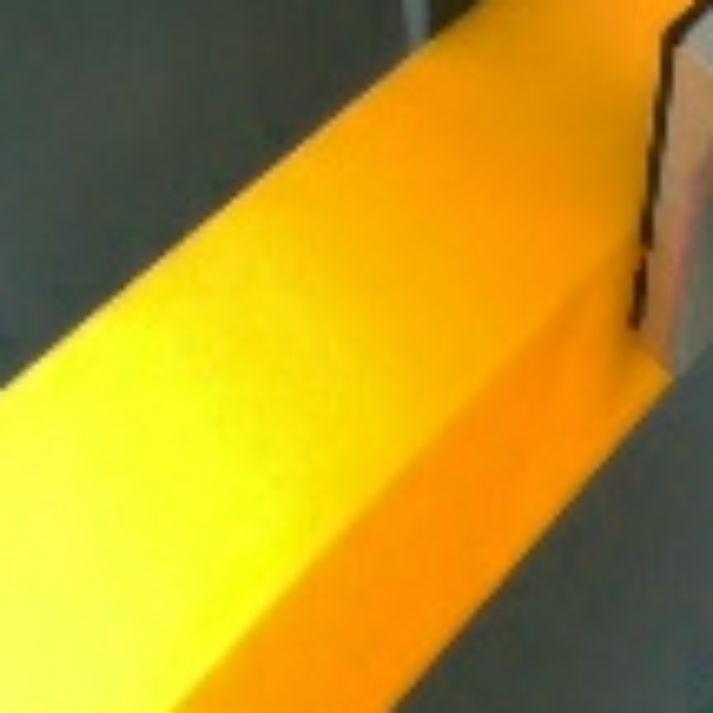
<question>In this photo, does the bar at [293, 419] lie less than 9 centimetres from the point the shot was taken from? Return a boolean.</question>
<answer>False</answer>
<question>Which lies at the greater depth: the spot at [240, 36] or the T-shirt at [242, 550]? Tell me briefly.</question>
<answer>I don't see the T-shirt anywhere in the frame.</answer>
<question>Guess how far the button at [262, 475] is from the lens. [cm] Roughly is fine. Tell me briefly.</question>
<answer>I can't spot any button.</answer>
